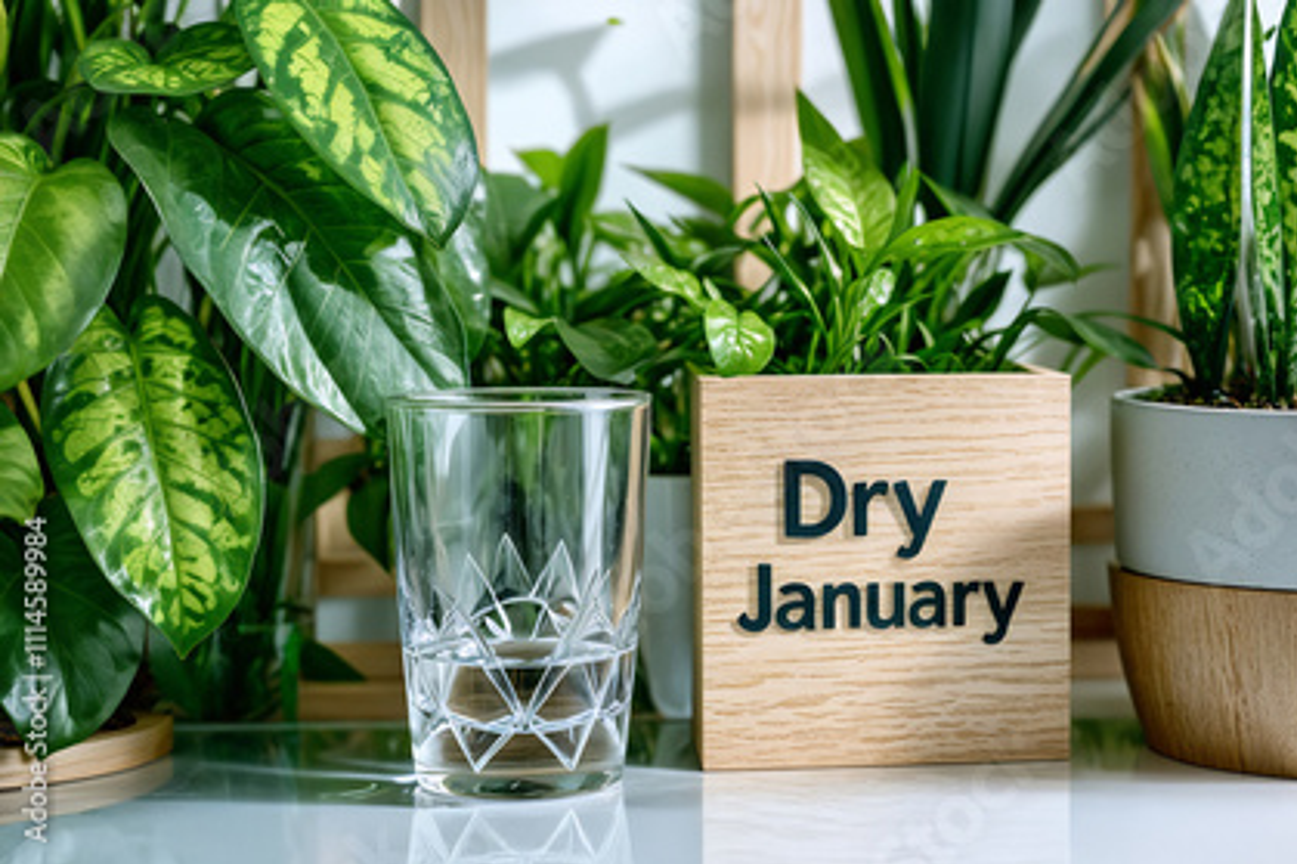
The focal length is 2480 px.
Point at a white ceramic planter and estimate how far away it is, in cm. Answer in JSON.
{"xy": [670, 596], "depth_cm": 85.5}
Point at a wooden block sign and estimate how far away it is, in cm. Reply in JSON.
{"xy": [880, 568], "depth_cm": 79.3}
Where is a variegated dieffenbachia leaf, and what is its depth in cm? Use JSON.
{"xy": [295, 258], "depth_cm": 75.5}
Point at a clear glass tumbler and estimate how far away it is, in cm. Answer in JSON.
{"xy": [518, 583], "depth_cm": 76.6}
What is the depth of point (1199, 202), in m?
0.795
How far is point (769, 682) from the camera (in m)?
0.794
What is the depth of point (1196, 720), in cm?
79.8
